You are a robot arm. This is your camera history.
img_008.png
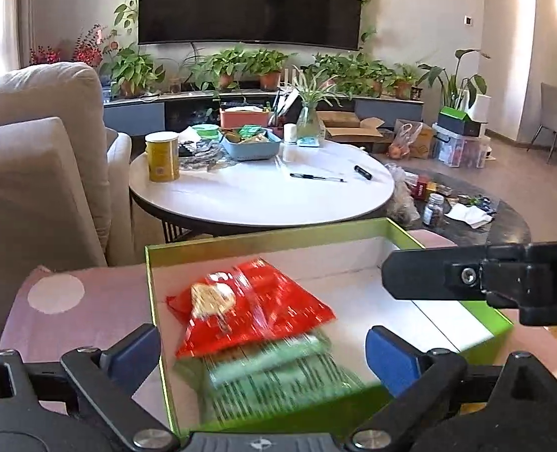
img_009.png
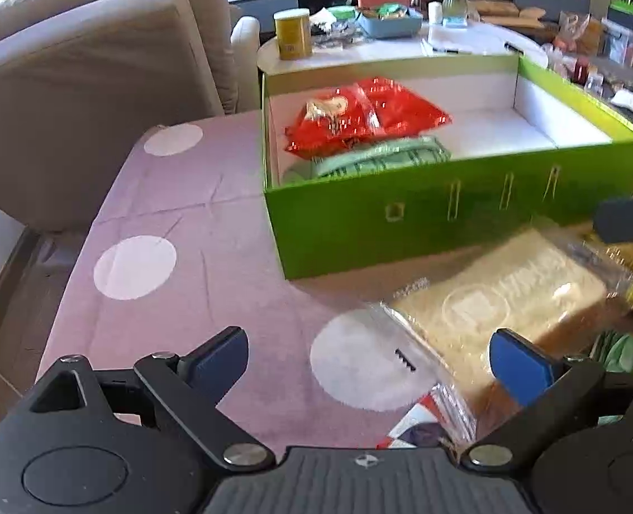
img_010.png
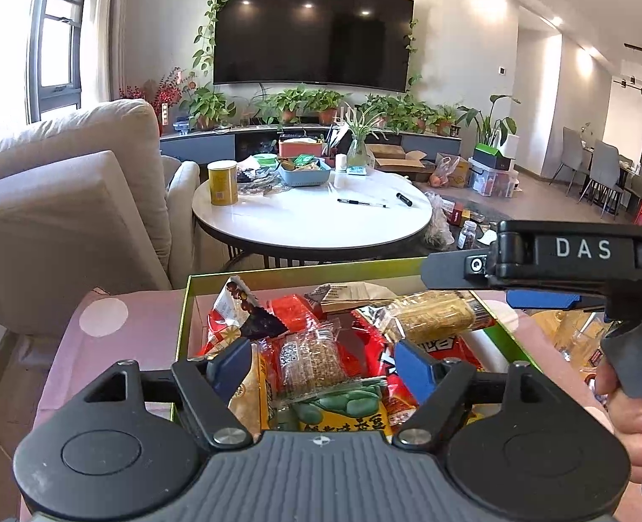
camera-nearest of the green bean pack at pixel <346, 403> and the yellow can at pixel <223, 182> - The green bean pack.
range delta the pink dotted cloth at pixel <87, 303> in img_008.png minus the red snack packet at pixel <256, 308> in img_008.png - 6 centimeters.
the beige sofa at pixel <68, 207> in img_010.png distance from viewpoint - 31 centimeters.
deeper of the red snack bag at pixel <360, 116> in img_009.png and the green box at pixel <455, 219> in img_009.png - The red snack bag.
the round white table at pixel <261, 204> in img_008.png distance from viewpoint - 83 centimeters.
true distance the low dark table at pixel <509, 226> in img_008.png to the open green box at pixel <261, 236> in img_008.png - 98 centimeters.
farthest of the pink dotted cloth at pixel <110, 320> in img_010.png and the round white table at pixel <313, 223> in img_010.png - The round white table.
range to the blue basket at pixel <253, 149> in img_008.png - 107 centimeters.
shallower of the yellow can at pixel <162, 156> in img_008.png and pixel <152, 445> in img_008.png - Pixel <152, 445> in img_008.png.
